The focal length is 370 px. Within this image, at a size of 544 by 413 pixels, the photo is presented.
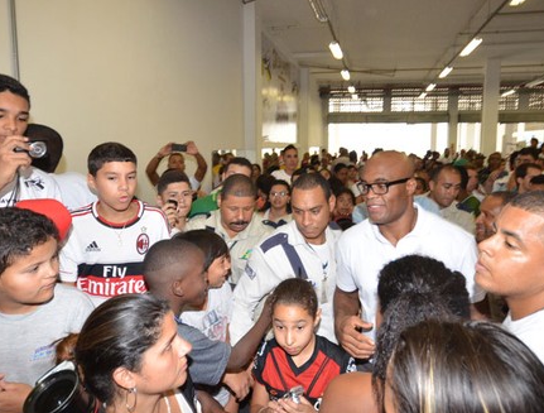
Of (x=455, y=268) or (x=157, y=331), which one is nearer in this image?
(x=157, y=331)

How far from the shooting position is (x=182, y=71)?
5.33m

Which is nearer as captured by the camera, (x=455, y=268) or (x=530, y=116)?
(x=455, y=268)

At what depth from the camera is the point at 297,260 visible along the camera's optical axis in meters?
2.21

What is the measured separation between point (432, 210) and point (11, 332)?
3.38 m

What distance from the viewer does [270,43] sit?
9.94 meters

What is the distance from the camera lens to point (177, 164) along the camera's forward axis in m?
4.74

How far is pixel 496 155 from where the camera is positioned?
829 cm

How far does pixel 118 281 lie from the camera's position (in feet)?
6.65

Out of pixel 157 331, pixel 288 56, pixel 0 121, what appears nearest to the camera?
pixel 157 331

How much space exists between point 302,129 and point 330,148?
5682 millimetres

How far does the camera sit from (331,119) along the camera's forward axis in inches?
746

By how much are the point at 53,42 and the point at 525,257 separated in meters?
3.65

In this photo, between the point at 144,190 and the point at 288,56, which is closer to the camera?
the point at 144,190

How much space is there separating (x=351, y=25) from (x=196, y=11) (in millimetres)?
5175

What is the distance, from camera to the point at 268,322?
72.7 inches

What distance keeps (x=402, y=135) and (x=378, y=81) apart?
4.16 metres

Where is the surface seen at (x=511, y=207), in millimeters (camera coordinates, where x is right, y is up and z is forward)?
(875, -4, 1272)

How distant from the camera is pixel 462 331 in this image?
2.40ft

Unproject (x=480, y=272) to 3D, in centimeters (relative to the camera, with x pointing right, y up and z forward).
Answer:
(77, -24, 132)

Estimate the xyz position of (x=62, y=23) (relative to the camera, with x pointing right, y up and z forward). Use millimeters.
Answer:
(-1784, 1582, 3232)

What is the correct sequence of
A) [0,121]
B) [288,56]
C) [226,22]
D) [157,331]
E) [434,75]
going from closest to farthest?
1. [157,331]
2. [0,121]
3. [226,22]
4. [288,56]
5. [434,75]

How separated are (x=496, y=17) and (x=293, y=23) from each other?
16.3 ft
